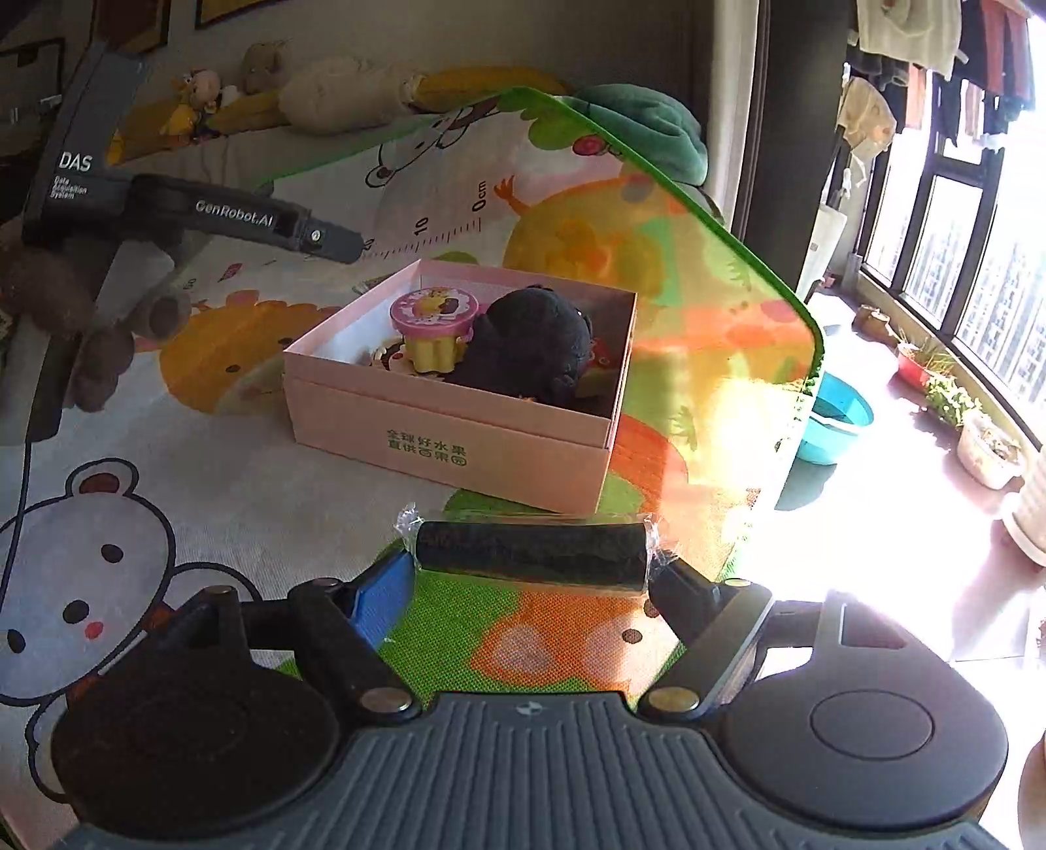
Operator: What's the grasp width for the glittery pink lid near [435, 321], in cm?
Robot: 5.5 centimetres
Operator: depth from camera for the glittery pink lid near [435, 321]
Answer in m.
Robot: 0.285 metres
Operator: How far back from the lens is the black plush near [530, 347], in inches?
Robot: 10.5 inches
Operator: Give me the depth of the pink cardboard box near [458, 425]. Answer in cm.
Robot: 25.3 centimetres
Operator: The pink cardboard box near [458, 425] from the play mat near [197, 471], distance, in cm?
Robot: 18.6 centimetres
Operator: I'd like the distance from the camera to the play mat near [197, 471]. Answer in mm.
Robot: 269 millimetres
